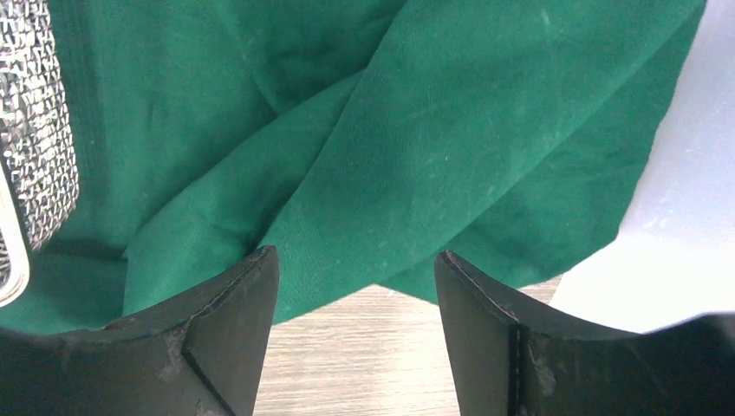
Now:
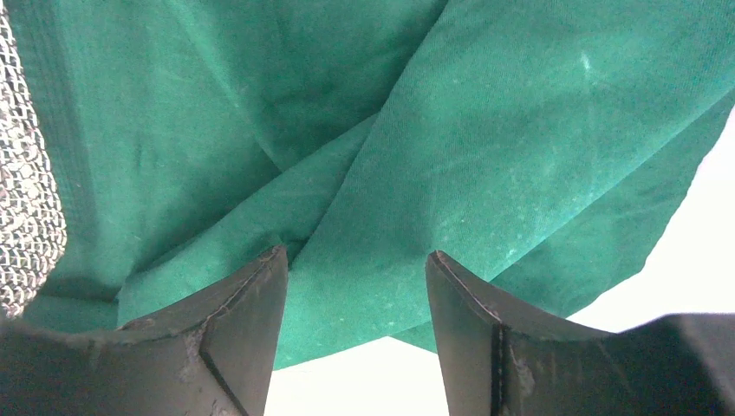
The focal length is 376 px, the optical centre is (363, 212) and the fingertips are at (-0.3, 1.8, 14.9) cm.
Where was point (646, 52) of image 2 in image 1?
[594, 9]
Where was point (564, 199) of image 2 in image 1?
[535, 138]
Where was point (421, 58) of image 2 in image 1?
[406, 14]
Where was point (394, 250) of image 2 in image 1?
[385, 185]
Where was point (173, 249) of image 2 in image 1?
[177, 195]
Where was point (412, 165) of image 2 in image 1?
[399, 107]
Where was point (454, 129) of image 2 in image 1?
[436, 76]
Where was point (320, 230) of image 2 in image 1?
[318, 162]
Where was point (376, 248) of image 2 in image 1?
[369, 181]
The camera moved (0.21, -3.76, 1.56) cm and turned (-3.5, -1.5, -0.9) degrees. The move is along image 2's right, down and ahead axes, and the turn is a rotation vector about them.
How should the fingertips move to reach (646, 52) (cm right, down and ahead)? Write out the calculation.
In image 1: (594, 9)
Lens distortion: small
Without the rotation = (594, 9) rotated by (3.5, 1.5, 0.9) degrees = (620, -22)
Parallax in y = -22 − 52 = -74 px
Pixels from centre = -22 − 212 = -234 px
Depth = (focal length × move down − pixels from centre × move ahead) / parallax = (376 × (-3.76) − (-234) × 1.56) / (-74) = (-1413.76 − (-365.04)) / (-74) = -1048.72 / (-74) = 14.2 cm
Right of the camera ≈ 10.9 cm
Down from the camera ≈ -6.1 cm
From the fingertips = (right, down, depth) − fingertips = (10.9, -6.1, 14.2) − (-0.3, 1.8, 14.9) = (11.2, -7.9, -0.7) cm
Between the fingers? no
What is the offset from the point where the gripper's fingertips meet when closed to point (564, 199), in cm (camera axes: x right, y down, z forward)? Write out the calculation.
In image 1: (535, 138)
Lens distortion: small
Without the rotation = (535, 138) rotated by (3.5, 1.5, 0.9) degrees = (551, 116)
Parallax in y = 116 − 199 = -83 px
Pixels from centre = 116 − 212 = -96 px
Depth = (focal length × move down − pixels from centre × move ahead) / parallax = (376 × (-3.76) − (-96) × 1.56) / (-83) = (-1413.76 − (-149.76)) / (-83) = -1264 / (-83) = 15.2 cm
Right of the camera = (x − centre x) × depth / focal length = (564 − 363) × 15.2 / 376 = 8.1 cm
Down from the camera = (y − centre y) × depth / focal length = (199 − 212) × 15.2 / 376 = -0.5 cm
From the fingertips = (right, down, depth) − fingertips = (8.1, -0.5, 15.2) − (-0.3, 1.8, 14.9) = (8.4, -2.3, 0.3) cm
Between the fingers? no
